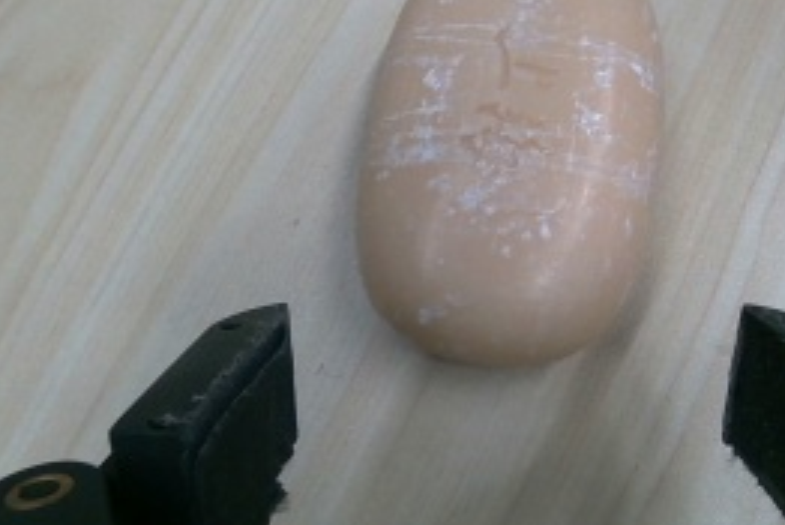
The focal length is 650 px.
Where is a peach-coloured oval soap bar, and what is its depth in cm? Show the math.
Pixel: (510, 160)
Edge pixels: (369, 134), (654, 172)
Size in the image = sqrt((654 - 369)**2 + (172 - 134)**2) = 288 px
Actual size ~ 5.5 cm
Distance = focal length * actual size / size in the image = 650 * 5.5 / 288 = 12.4 cm
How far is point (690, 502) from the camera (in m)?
0.130
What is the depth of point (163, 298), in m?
0.144
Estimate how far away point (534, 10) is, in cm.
12.5
